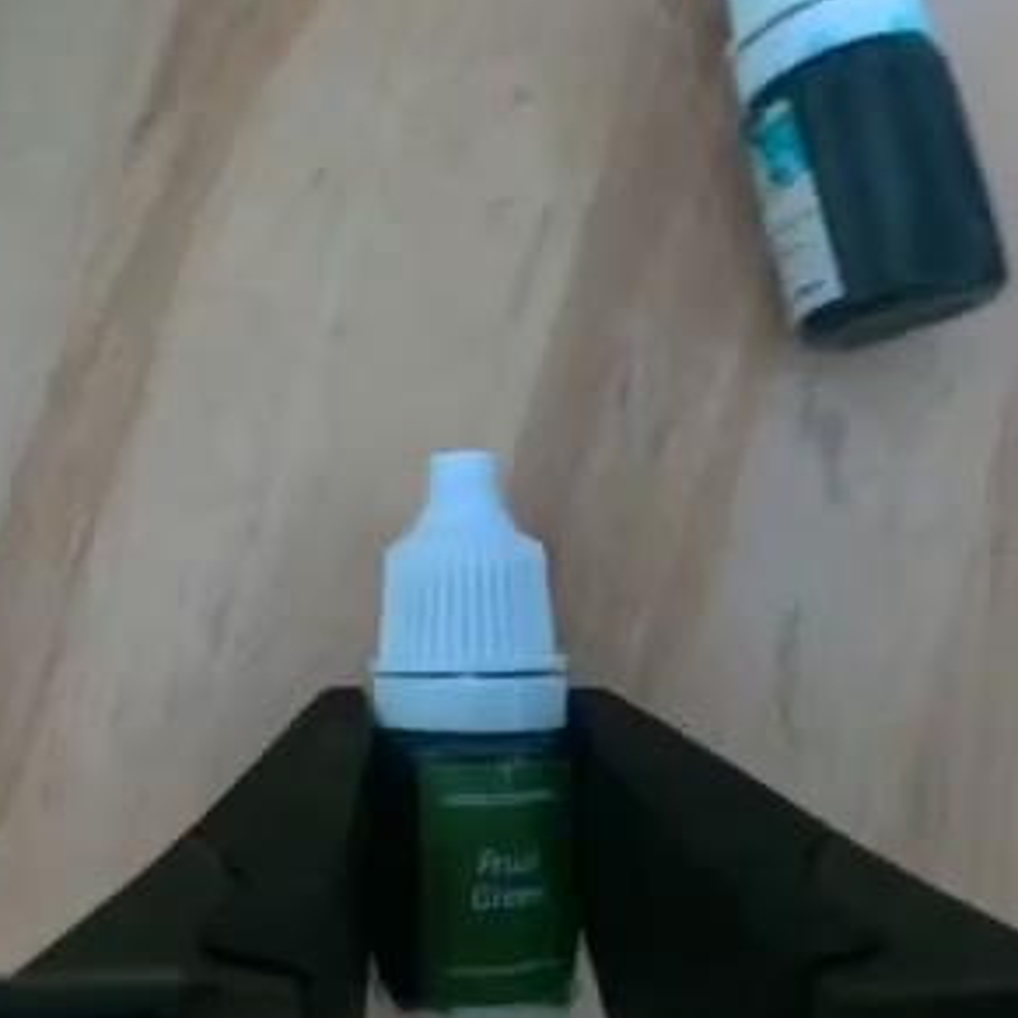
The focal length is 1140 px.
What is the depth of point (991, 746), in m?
0.109
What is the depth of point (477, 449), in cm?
11.1
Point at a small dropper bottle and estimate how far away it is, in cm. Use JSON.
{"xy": [474, 914], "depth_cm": 9.1}
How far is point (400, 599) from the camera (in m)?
0.097
